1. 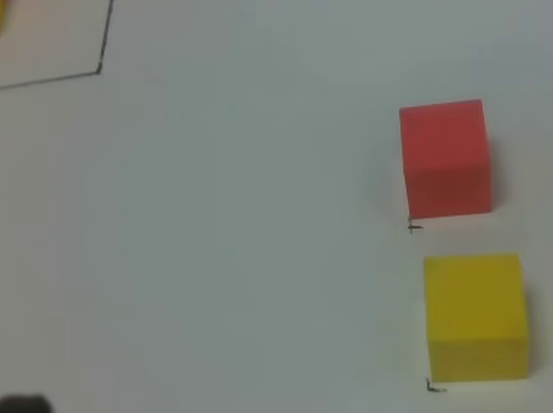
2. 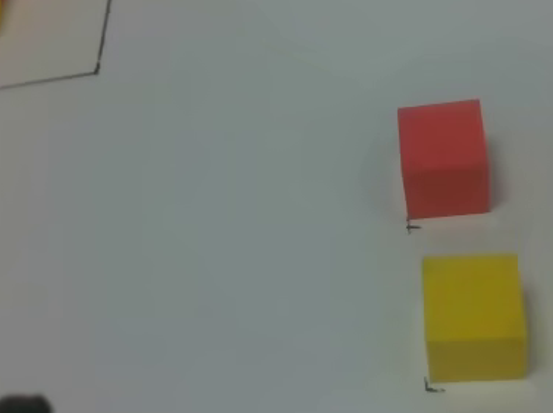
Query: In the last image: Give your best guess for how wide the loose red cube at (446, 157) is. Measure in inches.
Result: 1.6
